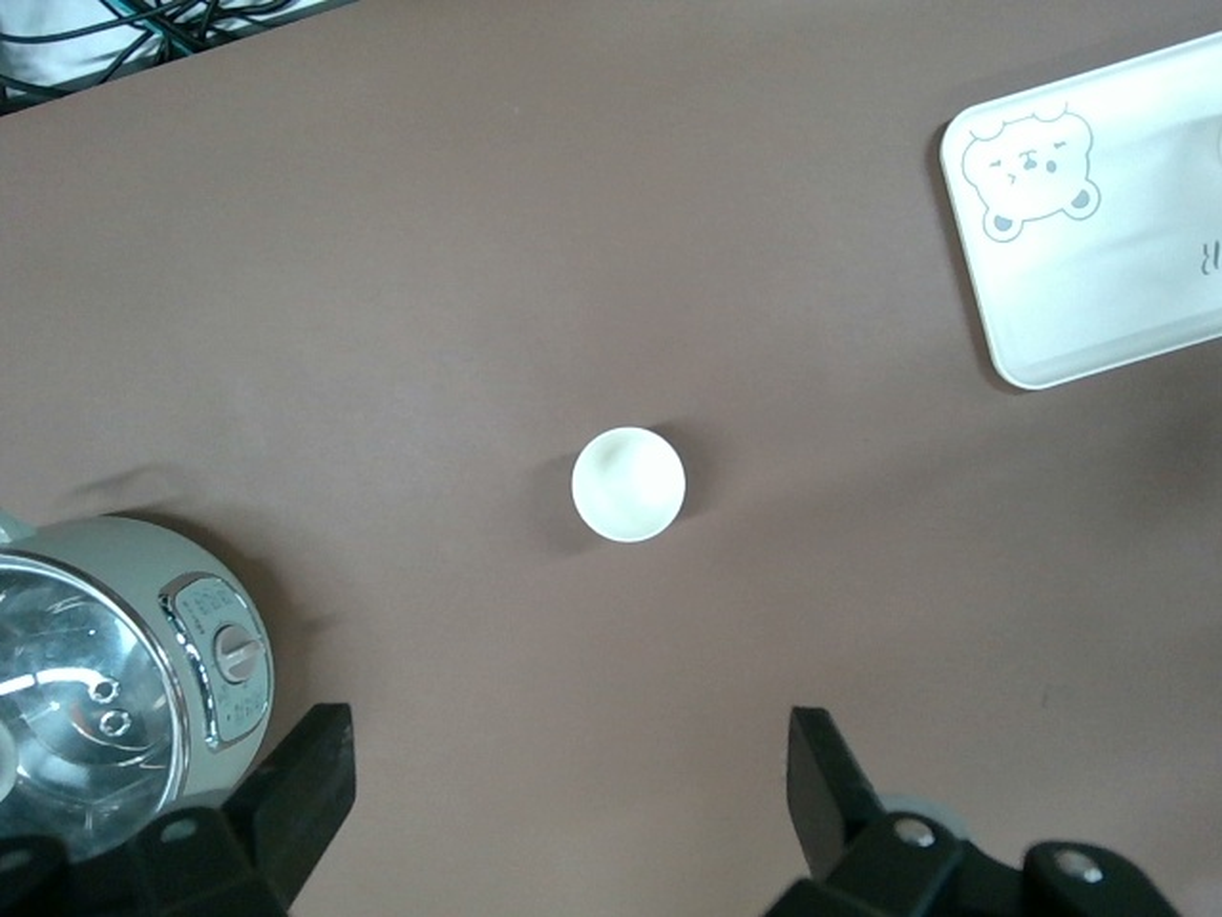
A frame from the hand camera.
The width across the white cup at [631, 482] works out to 78 millimetres.
